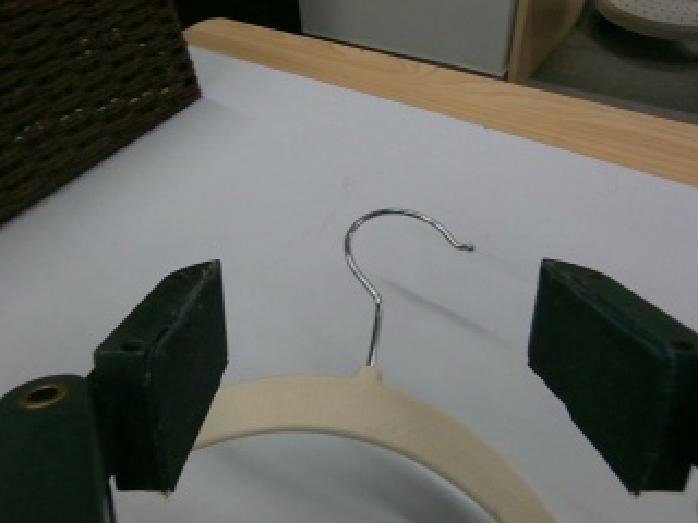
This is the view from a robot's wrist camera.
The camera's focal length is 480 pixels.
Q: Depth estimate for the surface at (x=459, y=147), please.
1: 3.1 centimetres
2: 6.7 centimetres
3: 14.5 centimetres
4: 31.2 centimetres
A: 4
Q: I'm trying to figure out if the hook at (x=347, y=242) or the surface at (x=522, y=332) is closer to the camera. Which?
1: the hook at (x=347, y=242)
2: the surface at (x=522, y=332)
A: 2
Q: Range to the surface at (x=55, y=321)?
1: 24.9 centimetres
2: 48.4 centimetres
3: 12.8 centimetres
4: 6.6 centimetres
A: 1
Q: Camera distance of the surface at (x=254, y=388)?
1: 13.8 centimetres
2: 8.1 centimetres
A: 1
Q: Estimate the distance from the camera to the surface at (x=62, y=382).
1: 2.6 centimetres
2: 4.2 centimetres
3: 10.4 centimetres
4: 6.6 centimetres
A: 4
